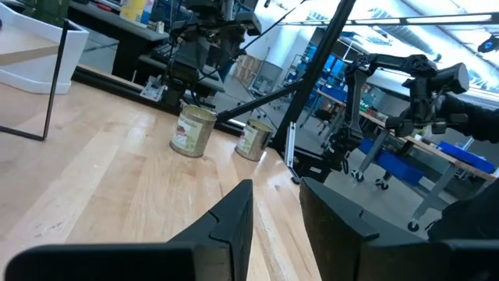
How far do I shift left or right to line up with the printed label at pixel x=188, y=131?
left: 13.9 cm
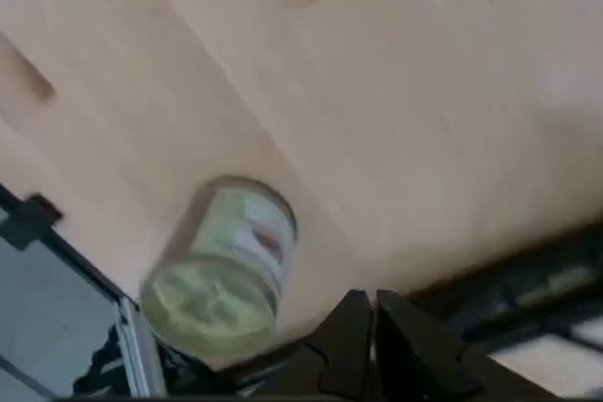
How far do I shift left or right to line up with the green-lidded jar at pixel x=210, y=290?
left: 7.1 cm
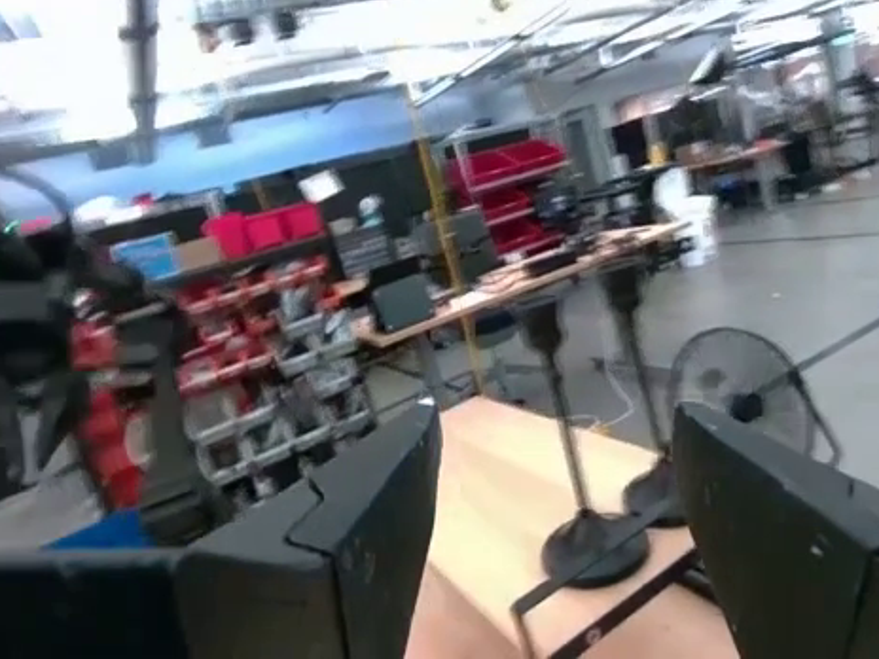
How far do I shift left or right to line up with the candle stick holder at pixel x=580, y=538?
right: 4.4 cm
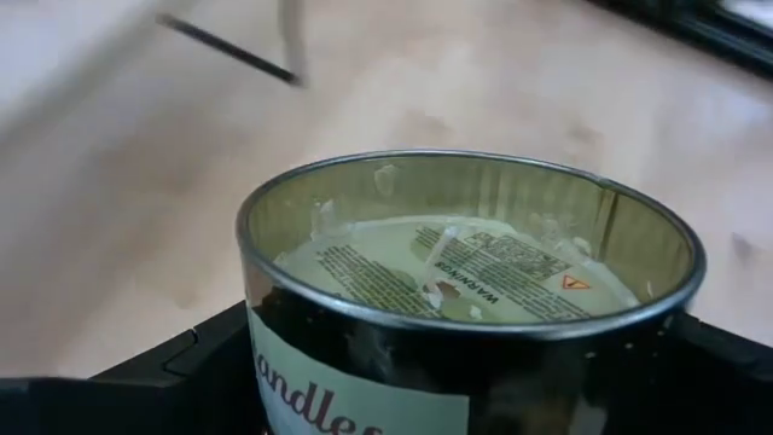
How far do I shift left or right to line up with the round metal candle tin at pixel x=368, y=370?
left: 1.3 cm
